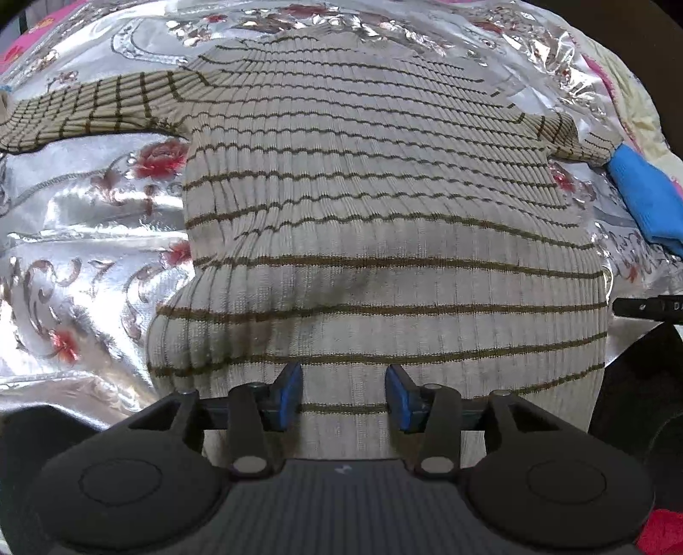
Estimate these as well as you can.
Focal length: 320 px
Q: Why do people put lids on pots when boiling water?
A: A lid traps heat, so the water boils faster.
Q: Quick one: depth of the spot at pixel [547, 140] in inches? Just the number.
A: 12.3
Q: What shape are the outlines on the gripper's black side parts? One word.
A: Oval
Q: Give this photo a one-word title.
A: Laundry
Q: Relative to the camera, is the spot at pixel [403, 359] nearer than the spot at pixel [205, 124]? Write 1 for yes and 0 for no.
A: 1
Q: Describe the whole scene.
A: A long-sleeved knit top with dark stripes is spread out on a shiny silver fabric with red flowers. A black gripper with two blue-tipped fingers reaches in from the bottom of the view. A folded blue item lies at the right, and a bit of red fabric shows in the lower right corner.
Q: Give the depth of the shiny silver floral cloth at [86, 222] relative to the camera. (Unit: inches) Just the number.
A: 6.2
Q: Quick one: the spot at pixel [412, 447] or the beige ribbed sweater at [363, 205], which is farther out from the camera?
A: beige ribbed sweater at [363, 205]
